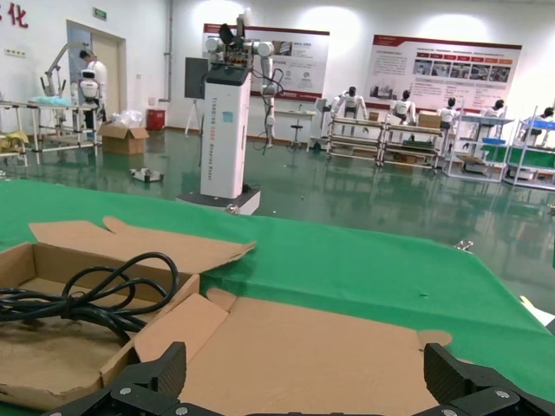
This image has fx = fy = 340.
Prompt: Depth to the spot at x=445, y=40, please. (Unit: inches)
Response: 232.6 inches.

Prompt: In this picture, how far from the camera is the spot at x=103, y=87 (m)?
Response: 5.342 metres.

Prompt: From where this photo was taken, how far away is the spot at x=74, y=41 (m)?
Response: 5.383 metres.

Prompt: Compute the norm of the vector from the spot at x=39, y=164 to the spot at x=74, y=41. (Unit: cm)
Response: 251.6 centimetres.

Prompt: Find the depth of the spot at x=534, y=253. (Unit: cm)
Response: 298.1 centimetres.

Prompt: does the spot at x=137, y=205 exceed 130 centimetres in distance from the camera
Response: No.

